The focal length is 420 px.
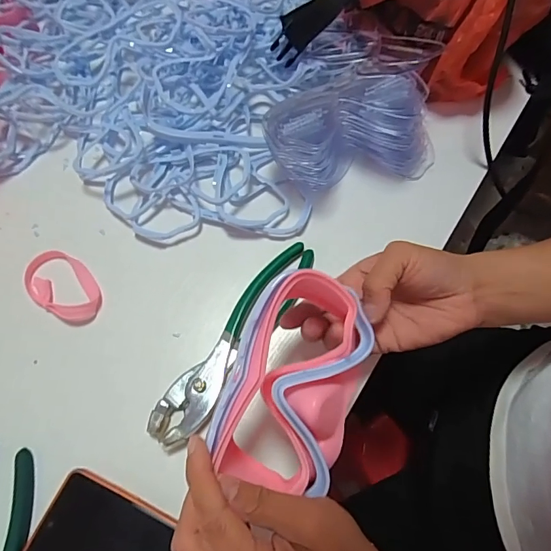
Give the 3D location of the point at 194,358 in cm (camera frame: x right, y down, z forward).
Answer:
(-6.7, 7.0, 35.4)

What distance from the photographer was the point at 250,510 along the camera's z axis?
229 mm

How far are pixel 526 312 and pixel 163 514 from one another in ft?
0.997

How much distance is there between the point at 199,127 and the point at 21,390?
0.300 meters

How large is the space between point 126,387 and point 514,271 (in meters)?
0.316

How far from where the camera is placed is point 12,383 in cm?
35.6

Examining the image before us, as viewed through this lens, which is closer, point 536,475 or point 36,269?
point 536,475

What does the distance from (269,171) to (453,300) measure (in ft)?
0.735

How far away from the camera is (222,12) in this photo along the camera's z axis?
1.559ft

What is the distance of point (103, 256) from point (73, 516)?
0.706 ft

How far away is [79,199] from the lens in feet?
1.428

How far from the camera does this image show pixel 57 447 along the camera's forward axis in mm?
329

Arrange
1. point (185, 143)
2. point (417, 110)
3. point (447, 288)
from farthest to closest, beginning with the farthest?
point (185, 143) → point (417, 110) → point (447, 288)

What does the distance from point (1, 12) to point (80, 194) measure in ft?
0.829

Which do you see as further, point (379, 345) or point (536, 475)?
point (536, 475)

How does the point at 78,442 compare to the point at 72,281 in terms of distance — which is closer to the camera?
the point at 78,442

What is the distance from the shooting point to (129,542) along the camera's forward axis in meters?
0.297

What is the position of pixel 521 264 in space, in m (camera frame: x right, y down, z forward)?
(0.183, -0.008, 0.315)

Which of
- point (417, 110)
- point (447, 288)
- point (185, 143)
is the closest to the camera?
point (447, 288)

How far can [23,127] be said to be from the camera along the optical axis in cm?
45.9

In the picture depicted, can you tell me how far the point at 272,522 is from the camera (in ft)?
0.742

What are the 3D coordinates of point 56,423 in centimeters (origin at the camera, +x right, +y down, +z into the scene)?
(-17.6, 11.8, 34.0)

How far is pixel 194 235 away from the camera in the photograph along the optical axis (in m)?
0.407
